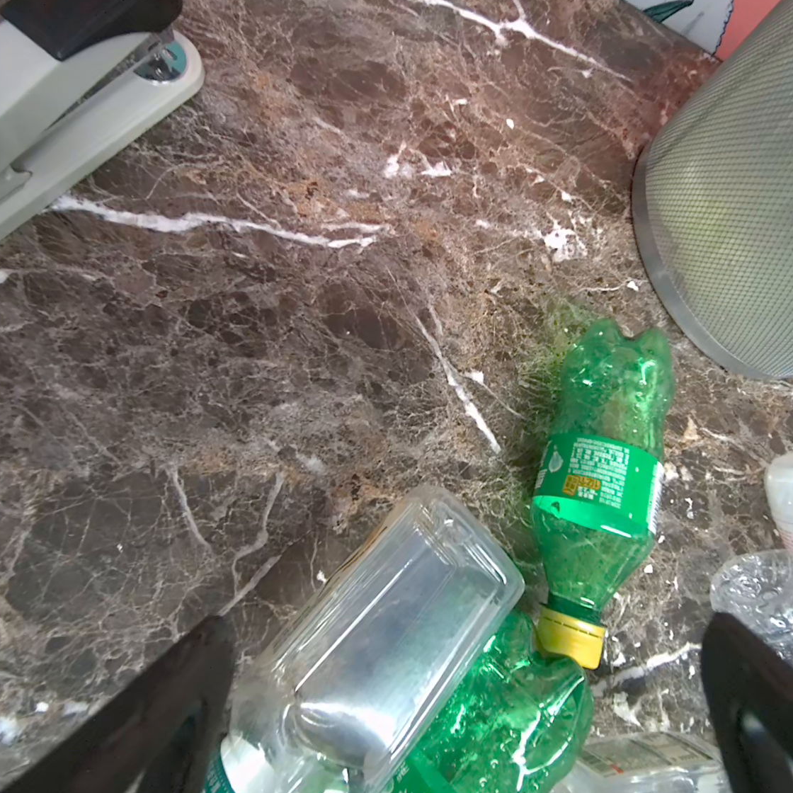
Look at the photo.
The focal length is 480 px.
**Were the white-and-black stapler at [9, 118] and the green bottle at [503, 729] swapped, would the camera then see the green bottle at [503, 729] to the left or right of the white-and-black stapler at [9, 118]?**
left

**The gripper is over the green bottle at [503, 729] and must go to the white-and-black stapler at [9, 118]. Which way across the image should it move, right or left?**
left

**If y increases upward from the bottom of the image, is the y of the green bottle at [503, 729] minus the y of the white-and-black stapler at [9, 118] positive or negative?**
negative

